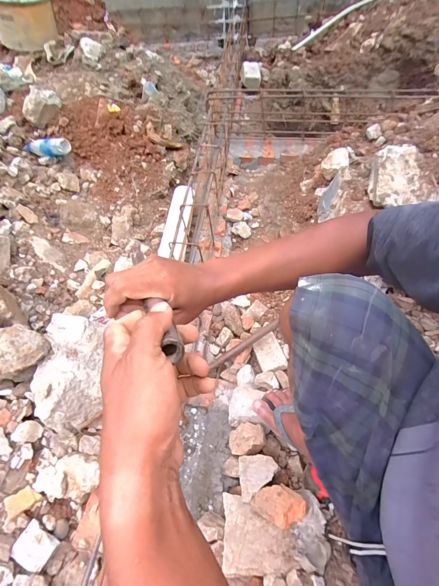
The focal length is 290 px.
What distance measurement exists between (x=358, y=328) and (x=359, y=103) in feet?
4.591

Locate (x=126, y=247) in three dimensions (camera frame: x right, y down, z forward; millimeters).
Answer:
(-324, -158, 1017)

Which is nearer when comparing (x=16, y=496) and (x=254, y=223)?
(x=16, y=496)

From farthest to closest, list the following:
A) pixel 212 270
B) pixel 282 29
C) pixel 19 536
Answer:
pixel 282 29 → pixel 19 536 → pixel 212 270

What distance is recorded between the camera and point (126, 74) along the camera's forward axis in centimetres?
126.9

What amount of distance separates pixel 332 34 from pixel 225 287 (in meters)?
1.647

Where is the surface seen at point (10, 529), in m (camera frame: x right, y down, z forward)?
(-0.424, 0.478, 0.594)

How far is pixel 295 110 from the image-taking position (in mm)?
1304

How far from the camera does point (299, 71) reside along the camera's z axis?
1.303 meters

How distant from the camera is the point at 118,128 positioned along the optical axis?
1.148 metres

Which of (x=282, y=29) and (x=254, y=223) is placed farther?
(x=282, y=29)

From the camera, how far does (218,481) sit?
64.9cm

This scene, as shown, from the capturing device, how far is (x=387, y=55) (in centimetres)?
124.3

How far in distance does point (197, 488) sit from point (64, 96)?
147.3 cm

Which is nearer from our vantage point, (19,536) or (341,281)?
(341,281)

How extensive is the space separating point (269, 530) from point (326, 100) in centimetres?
151.0

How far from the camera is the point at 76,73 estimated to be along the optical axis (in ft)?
4.065

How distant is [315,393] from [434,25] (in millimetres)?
1610

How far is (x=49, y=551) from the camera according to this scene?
58.5cm

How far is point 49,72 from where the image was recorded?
1.302 metres

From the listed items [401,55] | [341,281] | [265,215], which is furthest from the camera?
[401,55]

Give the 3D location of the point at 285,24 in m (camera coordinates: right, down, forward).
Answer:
(0.442, -1.801, 1.968)

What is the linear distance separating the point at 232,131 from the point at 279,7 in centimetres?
126.1
